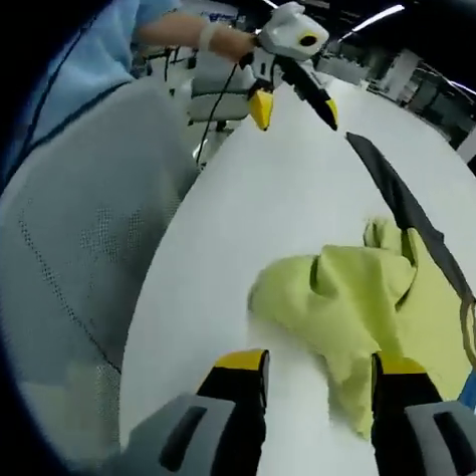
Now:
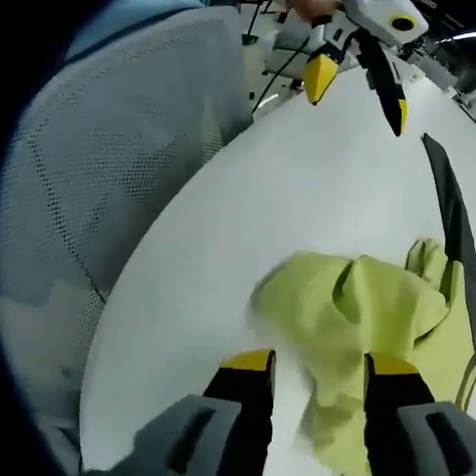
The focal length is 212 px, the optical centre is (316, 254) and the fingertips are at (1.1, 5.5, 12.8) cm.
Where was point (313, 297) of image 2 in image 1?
[296, 293]
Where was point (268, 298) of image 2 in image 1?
[261, 303]
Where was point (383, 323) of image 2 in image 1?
[360, 295]
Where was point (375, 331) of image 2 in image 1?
[356, 304]
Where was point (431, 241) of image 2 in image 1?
[379, 218]
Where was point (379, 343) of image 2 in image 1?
[363, 314]
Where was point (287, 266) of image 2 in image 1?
[268, 275]
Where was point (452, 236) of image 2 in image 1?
[398, 209]
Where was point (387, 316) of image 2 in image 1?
[361, 288]
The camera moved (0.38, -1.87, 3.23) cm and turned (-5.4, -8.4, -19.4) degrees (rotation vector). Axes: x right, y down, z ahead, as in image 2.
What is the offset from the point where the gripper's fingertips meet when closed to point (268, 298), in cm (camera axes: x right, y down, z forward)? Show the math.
In image 1: (261, 303)
Lens distortion: small
Corrected for the turn = (261, 303) rotated by (5.4, 8.4, 19.4) degrees = (284, 267)
Shift in y = 267 - 298 = -31 px
Pixels from centre = 267 - 254 = 13 px
Depth = (focal length * move down - pixels from centre * move ahead) / shift = (212 * (-1.87) - 13 * 3.23) / (-31) = (-396.44 - 41.99) / (-31) = -438.43 / (-31) = 14.1 cm
Right of the camera ≈ -3.3 cm
Down from the camera ≈ 3.1 cm
From the fingertips = (right, down, depth) - fingertips = (-3.3, 3.1, 14.1) - (1.1, 5.5, 12.8) = (-4.4, -2.4, 1.3) cm
Between the fingers? no
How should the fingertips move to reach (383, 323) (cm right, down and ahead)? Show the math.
In image 1: (360, 295)
Lens distortion: too large to triangulate
Depth ≈ 15.6 cm
Right of the camera ≈ 5.2 cm
Down from the camera ≈ 5.5 cm
From the fingertips = (right, down, depth) - fingertips = (5.2, 5.5, 15.6) - (1.1, 5.5, 12.8) = (4.1, 0.0, 2.8) cm
Between the fingers? no
